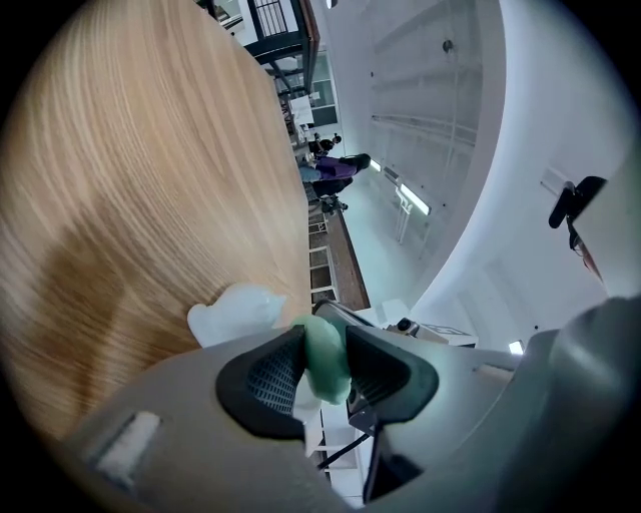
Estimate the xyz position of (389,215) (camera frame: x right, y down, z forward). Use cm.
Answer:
(218.8, -124.0, 462.9)

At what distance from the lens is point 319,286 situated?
3.692 meters

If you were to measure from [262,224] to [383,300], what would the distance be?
134.36 inches

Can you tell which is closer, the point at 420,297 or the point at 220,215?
the point at 220,215

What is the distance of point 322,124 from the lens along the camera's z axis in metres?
5.176

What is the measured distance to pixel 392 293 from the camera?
321.3cm

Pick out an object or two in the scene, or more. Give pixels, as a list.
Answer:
- wooden table (131,180)

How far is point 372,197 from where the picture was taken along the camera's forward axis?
540.1 centimetres

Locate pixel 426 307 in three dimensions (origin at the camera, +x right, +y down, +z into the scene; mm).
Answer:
(2090, 1077, 2597)

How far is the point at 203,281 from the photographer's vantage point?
119mm

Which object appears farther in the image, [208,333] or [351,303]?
[351,303]

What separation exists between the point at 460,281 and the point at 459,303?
0.741 m

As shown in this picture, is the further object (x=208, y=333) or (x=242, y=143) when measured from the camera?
(x=242, y=143)

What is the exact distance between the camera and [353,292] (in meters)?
3.453

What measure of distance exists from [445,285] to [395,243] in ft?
7.114

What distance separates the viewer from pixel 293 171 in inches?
27.86

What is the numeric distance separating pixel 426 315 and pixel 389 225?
2781 millimetres

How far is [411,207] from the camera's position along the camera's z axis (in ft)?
10.102
